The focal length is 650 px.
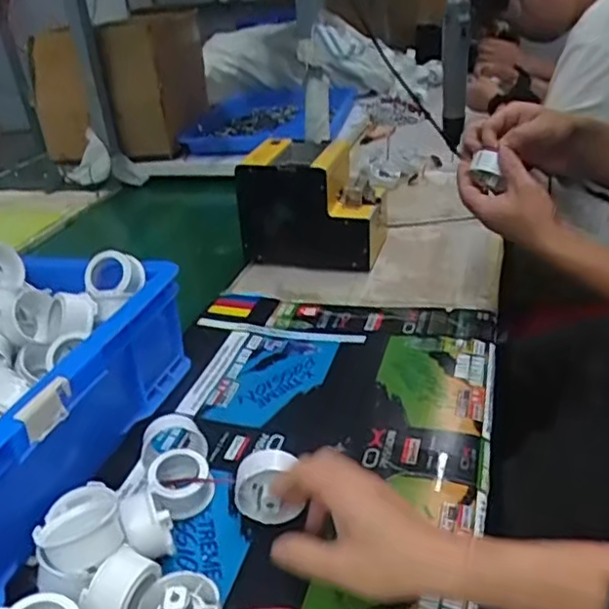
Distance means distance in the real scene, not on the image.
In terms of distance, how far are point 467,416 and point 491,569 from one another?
226 mm

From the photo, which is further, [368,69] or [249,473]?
[368,69]

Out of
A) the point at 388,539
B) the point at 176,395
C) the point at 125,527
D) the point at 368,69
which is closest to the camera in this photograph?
the point at 388,539

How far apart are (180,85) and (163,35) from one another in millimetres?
147

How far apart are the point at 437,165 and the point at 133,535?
0.93 m

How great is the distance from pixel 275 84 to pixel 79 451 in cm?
129.5

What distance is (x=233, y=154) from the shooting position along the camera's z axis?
132.0 cm

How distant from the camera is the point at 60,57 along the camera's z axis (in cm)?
121.8

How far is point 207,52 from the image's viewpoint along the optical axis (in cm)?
171.9

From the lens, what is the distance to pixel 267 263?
909mm

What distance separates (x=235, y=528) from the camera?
0.51 meters

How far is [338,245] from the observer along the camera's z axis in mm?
864

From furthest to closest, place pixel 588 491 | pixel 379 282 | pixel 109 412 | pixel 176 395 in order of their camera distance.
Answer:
pixel 379 282 → pixel 588 491 → pixel 176 395 → pixel 109 412

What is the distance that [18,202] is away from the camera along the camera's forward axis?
127.8 cm

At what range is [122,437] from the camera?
0.60 m

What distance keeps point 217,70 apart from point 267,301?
1061mm

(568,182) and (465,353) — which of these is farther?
(568,182)

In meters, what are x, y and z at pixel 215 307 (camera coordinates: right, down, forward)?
(-0.110, 0.004, 0.805)

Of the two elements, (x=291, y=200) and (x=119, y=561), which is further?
(x=291, y=200)

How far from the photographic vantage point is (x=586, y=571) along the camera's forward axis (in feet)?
1.19

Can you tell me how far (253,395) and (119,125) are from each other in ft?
2.88

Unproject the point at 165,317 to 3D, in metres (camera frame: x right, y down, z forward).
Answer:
(-0.138, 0.013, 0.648)

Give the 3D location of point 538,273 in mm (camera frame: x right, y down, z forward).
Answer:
(382, -50, 1066)
